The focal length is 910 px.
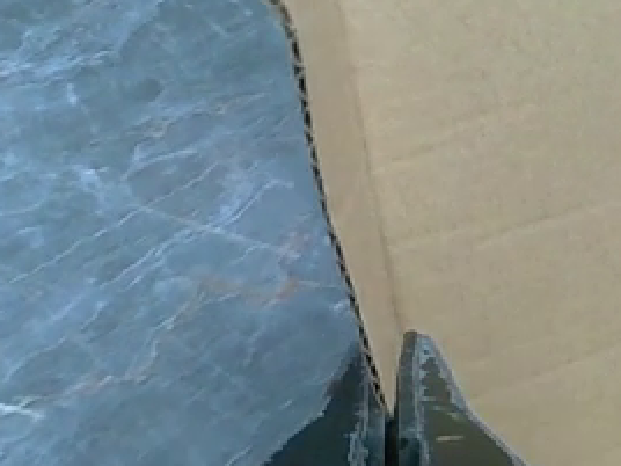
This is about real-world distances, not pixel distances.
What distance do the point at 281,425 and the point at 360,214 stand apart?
4.34 inches

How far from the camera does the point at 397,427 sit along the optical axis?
107 millimetres

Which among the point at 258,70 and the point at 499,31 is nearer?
the point at 499,31

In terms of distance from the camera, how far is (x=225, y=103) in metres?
0.336

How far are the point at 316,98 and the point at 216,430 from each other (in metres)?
0.127

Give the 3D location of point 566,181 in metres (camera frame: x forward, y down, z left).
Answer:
(0.170, -0.010, -0.049)

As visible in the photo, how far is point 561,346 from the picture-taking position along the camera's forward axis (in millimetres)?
174

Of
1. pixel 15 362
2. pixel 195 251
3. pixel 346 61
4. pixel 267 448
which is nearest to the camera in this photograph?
pixel 346 61

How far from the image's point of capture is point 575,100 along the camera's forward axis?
0.555ft

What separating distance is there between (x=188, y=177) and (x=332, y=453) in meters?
0.226

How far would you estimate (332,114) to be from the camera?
159 mm

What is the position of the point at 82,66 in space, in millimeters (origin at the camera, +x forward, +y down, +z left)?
(351, -62, 84)

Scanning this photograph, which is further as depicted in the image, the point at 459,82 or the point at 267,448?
the point at 267,448

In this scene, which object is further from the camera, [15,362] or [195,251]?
[195,251]

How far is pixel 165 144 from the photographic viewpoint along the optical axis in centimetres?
32.4

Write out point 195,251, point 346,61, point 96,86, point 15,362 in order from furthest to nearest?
point 96,86
point 195,251
point 15,362
point 346,61

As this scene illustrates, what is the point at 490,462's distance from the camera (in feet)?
0.303

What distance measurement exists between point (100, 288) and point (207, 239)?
0.036 metres

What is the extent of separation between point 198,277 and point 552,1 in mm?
156

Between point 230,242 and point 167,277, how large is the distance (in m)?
0.023

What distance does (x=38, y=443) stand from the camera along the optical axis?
25.5cm

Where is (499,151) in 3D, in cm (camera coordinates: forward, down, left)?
(16.6, -1.5, -3.5)

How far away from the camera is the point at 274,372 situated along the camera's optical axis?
0.870 ft
